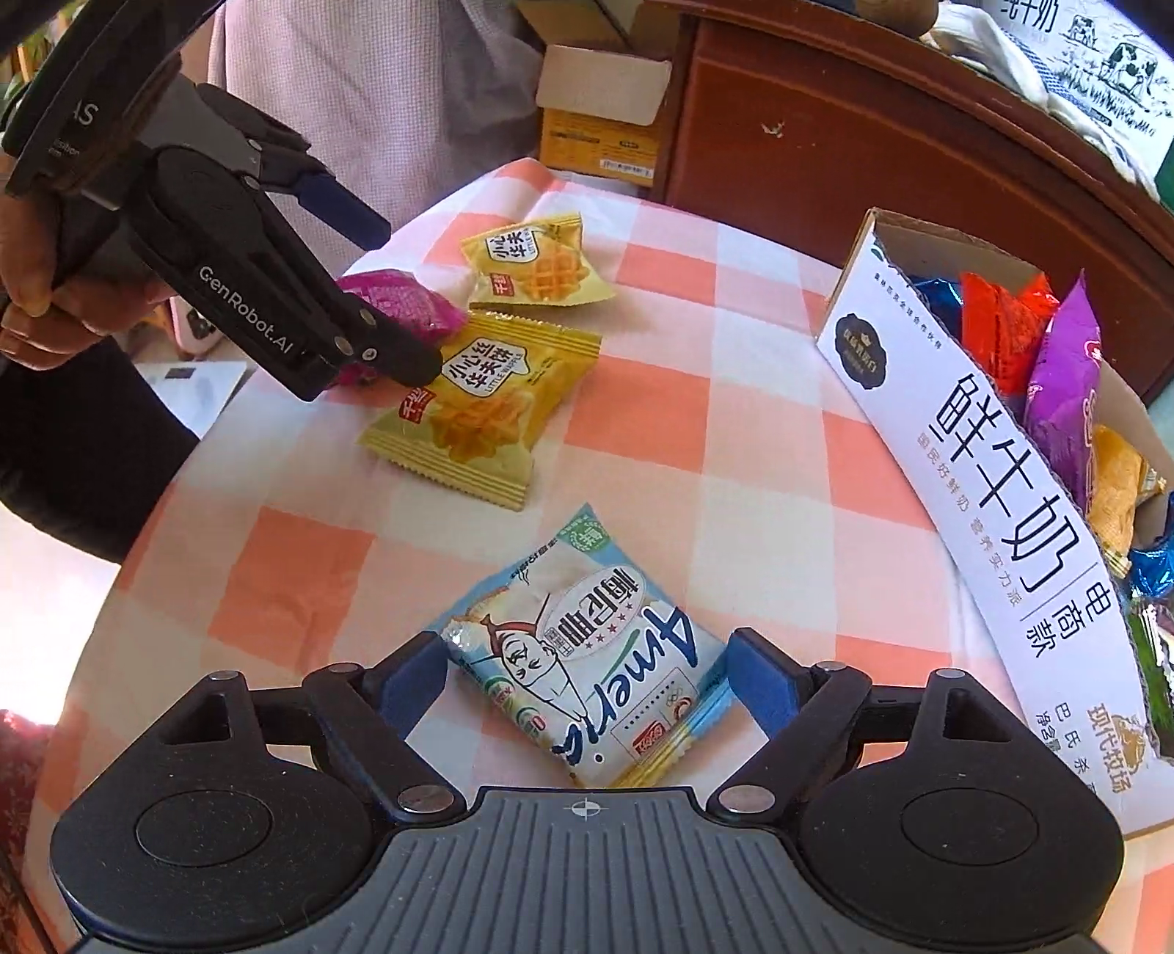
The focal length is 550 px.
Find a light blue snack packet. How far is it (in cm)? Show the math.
Pixel: (587, 660)
Edge pixels: (504, 570), (687, 748)
Size in the image = sqrt((687 - 504)^2 + (748 - 570)^2) = 255 px
Actual size ≈ 6.6 cm
Depth = focal length * actual size / size in the image = 550 * 6.6 / 255 = 14.2 cm
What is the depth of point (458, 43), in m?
0.34
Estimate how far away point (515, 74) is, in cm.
38.6
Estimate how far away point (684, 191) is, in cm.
33.1
